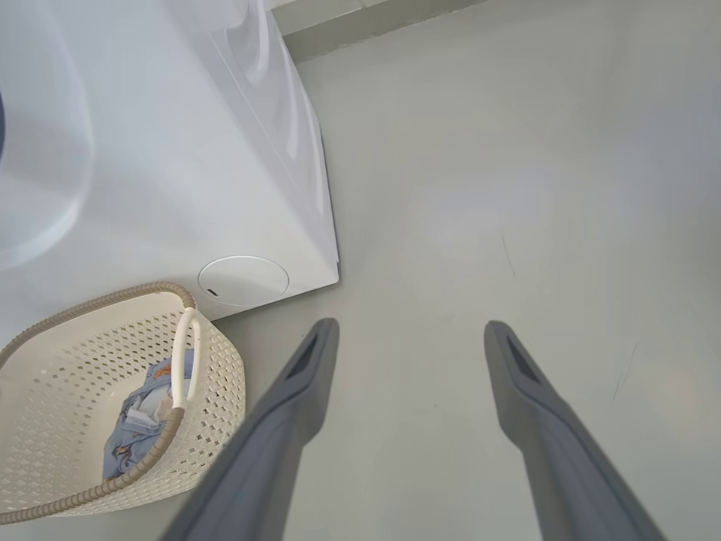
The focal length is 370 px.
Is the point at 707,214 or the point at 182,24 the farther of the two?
the point at 707,214

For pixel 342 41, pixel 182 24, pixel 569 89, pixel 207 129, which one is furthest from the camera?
pixel 342 41

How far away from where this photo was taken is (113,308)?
0.46 m

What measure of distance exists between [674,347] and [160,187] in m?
0.52

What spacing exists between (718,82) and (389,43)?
0.65 m

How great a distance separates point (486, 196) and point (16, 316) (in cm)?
62.0

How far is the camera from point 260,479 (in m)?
0.06

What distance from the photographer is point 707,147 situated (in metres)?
0.45

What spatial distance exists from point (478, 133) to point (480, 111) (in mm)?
61

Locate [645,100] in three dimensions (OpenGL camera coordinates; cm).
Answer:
(44.3, 26.7, -52.3)

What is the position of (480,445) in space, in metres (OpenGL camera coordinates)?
(0.119, -0.175, -0.358)

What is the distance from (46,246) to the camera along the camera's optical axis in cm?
39.1

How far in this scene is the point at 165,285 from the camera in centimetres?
43.6

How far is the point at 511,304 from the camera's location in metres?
0.42

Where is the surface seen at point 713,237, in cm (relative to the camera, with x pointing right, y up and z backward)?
(41.0, 3.8, -38.3)

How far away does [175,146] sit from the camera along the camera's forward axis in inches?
12.52

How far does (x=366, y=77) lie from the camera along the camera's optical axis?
2.618 ft

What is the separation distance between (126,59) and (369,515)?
432 millimetres

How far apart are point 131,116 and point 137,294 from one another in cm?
22.8

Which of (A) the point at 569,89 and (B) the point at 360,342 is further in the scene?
(A) the point at 569,89

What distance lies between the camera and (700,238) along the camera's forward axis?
388mm

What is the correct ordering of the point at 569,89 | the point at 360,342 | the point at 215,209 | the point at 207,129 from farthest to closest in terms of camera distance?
1. the point at 569,89
2. the point at 360,342
3. the point at 215,209
4. the point at 207,129

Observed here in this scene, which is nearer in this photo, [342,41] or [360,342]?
[360,342]
